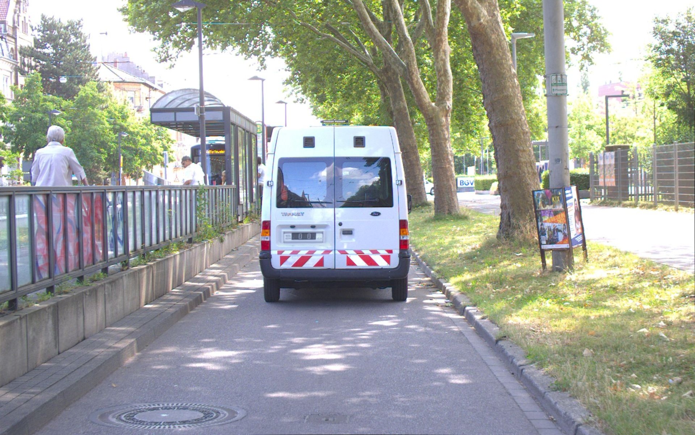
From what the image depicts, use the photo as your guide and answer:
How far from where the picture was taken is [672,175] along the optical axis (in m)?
40.5

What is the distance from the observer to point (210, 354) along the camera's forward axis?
11.3 metres

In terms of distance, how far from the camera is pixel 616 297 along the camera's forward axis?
1449cm

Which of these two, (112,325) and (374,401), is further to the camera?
(112,325)

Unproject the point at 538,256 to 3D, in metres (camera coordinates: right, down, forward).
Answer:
(3.12, 0.69, 20.03)

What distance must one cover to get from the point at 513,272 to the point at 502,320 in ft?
18.0

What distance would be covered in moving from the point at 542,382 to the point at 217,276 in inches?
408

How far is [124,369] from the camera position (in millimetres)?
10269

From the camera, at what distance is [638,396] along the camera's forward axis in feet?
27.3

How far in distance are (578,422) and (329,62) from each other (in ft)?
161

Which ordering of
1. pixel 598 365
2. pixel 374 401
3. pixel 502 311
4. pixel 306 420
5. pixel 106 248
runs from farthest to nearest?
1. pixel 502 311
2. pixel 106 248
3. pixel 598 365
4. pixel 374 401
5. pixel 306 420

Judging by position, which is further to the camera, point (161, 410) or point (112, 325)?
point (112, 325)

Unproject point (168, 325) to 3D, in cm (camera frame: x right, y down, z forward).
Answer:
(-184, 116, 1289)

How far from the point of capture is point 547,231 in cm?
2102

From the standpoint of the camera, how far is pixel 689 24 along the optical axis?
41826mm

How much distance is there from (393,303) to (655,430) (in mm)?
9012

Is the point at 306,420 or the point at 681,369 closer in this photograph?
the point at 306,420

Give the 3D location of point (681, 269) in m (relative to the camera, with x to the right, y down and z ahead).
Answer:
(4.46, 0.74, 16.44)

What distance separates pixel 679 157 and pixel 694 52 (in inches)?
311

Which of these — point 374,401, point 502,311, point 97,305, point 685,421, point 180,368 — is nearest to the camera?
point 685,421

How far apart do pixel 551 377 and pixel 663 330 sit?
2.37m

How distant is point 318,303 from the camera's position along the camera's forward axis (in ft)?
53.0

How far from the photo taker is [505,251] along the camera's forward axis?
20.8 meters
